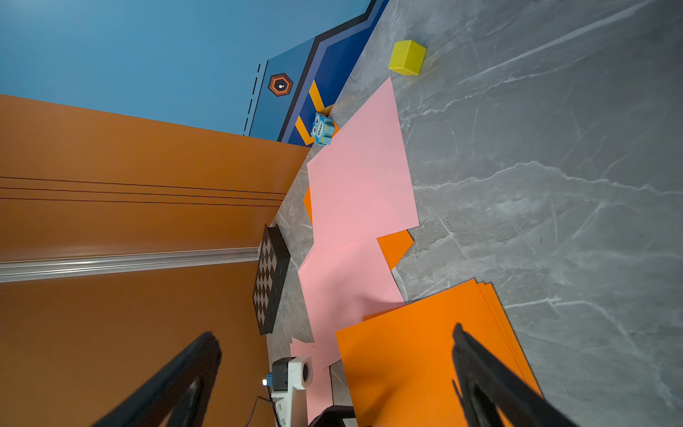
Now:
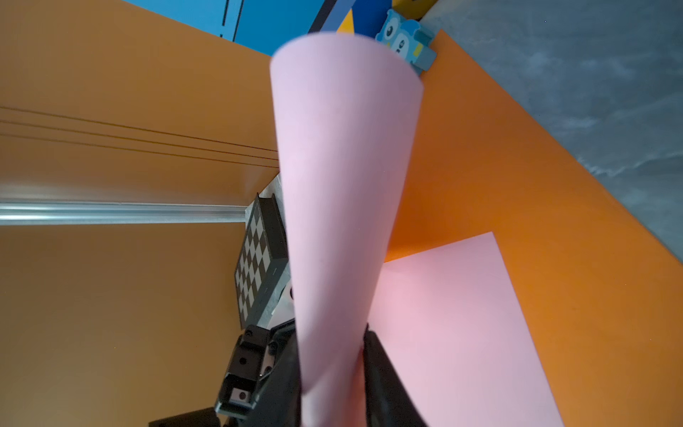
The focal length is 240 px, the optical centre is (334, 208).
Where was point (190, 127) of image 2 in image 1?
[225, 184]
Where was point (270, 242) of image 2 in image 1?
[276, 250]
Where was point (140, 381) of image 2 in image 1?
hidden
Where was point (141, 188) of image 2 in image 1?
[187, 235]
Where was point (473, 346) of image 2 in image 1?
[360, 238]
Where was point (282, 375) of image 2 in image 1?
on the gripper
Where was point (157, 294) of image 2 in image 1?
[195, 319]
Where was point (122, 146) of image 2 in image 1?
[184, 201]
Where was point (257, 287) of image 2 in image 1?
[270, 289]
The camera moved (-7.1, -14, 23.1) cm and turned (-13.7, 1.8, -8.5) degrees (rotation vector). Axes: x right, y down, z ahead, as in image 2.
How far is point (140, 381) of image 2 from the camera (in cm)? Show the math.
Match in image 1: hidden, so can't triangulate
Depth ≈ 60.1 cm
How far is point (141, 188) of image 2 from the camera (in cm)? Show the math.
Match in image 1: (187, 235)
Lens distortion: small
Without the rotation = (187, 235) rotated by (13.7, -1.8, 8.5) degrees = (176, 154)
Parallax in x = 176 - 141 = 35 px
Pixels from centre = 176 - 334 = -158 px
Depth = (focal length * move right - pixels from centre * move ahead) / parallax = (240 * (-7.1) - (-158) * 23.1) / 35 = (-1704 - (-3649.8)) / 35 = 1945.8 / 35 = 55.6 cm
